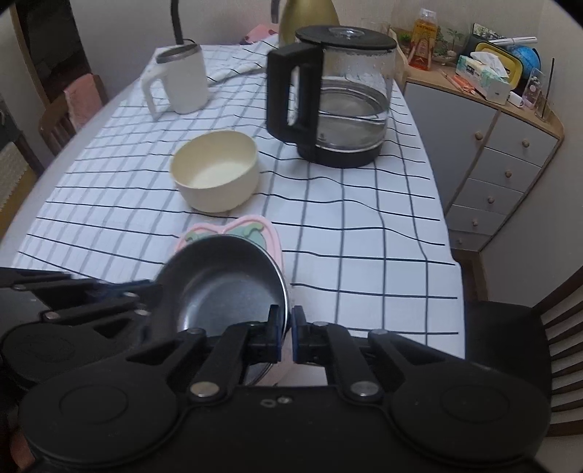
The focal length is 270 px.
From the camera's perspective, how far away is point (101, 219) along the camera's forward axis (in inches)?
13.39

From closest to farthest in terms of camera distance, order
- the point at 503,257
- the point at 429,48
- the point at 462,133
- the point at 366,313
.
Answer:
1. the point at 366,313
2. the point at 429,48
3. the point at 462,133
4. the point at 503,257

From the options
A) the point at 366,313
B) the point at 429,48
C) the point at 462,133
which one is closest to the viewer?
the point at 366,313

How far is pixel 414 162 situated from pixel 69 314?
44.4 cm

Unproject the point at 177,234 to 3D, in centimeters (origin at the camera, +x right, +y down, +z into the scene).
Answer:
(-13.5, -1.7, 31.9)

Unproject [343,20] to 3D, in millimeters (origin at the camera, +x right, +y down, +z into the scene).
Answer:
(186, -733, 628)

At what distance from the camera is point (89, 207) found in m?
0.36

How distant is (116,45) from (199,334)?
131.7 centimetres

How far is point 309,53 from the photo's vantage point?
23.1cm

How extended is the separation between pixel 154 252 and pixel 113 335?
230 mm

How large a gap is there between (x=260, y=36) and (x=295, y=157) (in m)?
0.68

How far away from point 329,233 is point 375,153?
15.3 centimetres

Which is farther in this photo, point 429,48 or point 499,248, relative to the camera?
point 499,248

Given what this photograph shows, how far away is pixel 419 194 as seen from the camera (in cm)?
34.0

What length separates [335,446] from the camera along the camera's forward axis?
0.132 feet

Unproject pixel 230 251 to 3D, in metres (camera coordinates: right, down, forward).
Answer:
(-0.039, 0.003, 0.188)

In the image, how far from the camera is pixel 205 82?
0.45m

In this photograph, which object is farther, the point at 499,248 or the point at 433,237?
the point at 499,248

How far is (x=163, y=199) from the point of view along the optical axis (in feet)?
1.16

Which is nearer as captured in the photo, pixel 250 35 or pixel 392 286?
pixel 392 286

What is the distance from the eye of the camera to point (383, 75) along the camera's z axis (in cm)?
26.0

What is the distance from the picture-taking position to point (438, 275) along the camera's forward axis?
0.869 feet

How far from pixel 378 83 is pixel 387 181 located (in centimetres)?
13.8
